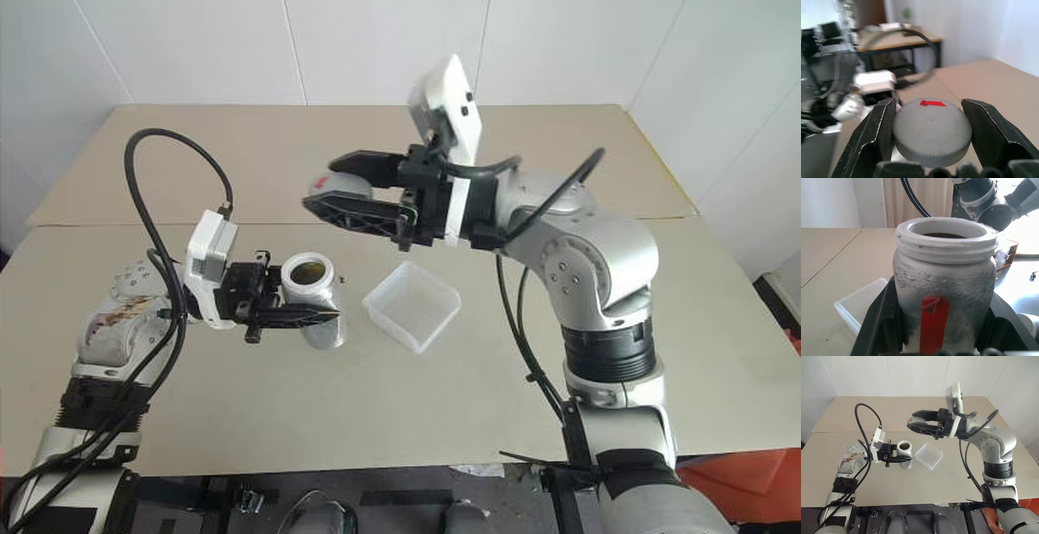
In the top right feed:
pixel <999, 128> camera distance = 6.3 cm
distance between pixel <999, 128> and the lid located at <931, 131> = 3.3 cm
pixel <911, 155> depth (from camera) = 7.3 cm
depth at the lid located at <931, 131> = 8.0 cm
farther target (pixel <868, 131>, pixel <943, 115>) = pixel <943, 115>
